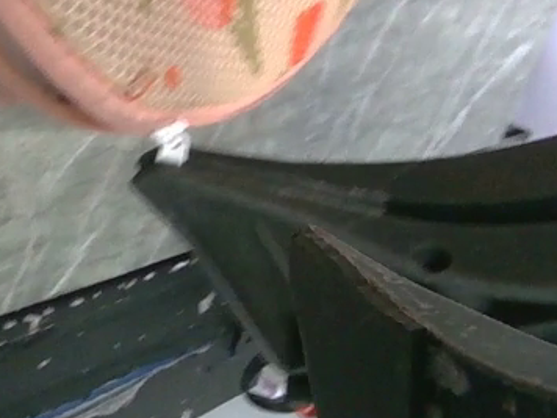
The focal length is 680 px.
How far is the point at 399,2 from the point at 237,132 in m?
0.12

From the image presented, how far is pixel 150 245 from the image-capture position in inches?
11.52

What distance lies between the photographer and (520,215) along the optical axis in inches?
7.56

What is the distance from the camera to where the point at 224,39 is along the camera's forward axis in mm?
179

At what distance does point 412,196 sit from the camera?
0.639 ft

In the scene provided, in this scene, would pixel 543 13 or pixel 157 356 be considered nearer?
pixel 157 356

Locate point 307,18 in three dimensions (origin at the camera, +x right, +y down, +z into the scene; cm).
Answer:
(0.8, -5.8, 21.0)

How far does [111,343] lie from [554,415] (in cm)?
26.2

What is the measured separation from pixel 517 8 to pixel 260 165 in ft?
1.19

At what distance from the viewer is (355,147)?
0.41 m

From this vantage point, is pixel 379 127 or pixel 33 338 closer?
pixel 33 338

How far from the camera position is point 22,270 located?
237mm

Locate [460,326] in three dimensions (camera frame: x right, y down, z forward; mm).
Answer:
(23, 15, 98)

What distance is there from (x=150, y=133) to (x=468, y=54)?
34.2 centimetres

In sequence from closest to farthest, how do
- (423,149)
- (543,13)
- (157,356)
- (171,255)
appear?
(171,255)
(157,356)
(423,149)
(543,13)

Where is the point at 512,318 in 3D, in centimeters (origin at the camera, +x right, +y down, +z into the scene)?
(5.5, 2.6, 18.2)

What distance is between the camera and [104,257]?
271 millimetres

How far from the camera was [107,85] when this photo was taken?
146mm

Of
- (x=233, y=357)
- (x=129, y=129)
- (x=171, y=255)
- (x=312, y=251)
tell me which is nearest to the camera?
(x=312, y=251)

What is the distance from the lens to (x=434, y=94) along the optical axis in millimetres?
454

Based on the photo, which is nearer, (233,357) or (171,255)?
(171,255)

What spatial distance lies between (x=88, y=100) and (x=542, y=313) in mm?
118

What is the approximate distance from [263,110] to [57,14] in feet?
0.61
